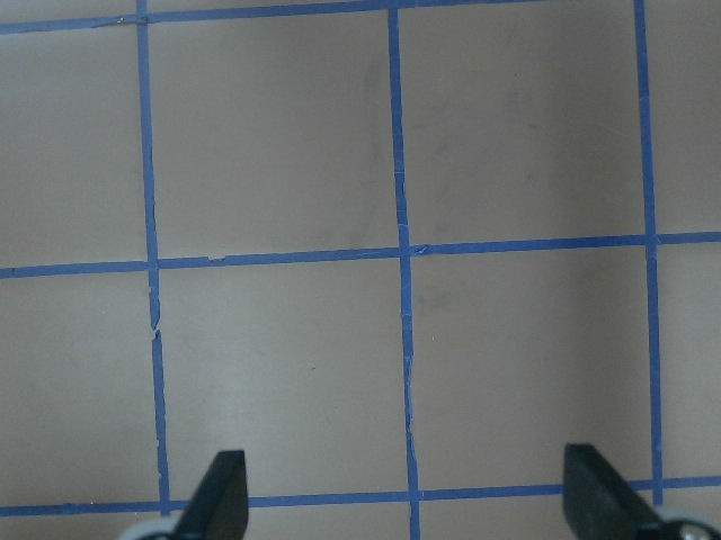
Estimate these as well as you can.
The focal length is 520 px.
<question>In this picture, how far from the camera is the point at (62, 390)?
A) 20 inches
B) 10 inches
C) 42 inches</question>
<answer>A</answer>
<question>How far is the point at (438, 438) located from the point at (199, 368)?
A) 9 inches
B) 33 inches
C) 18 inches</question>
<answer>A</answer>
<question>Estimate depth: the point at (613, 42).
A) 51 inches
B) 12 inches
C) 32 inches
D) 19 inches</question>
<answer>D</answer>
<question>Estimate depth: the point at (438, 438).
A) 20 inches
B) 11 inches
C) 6 inches
D) 3 inches</question>
<answer>A</answer>
<question>Let me know the depth of the point at (199, 368).
A) 20 inches
B) 29 inches</question>
<answer>A</answer>
<question>How far off is the point at (278, 282) from the point at (62, 390)?
A) 9 inches
B) 6 inches</question>
<answer>A</answer>
